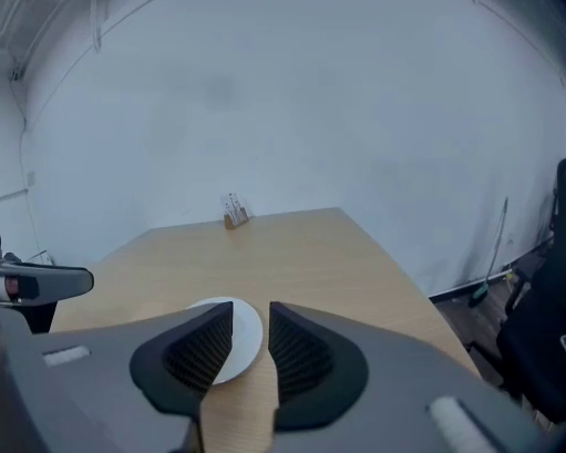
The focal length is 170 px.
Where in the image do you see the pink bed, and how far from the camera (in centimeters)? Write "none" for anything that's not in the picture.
none
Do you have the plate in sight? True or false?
true
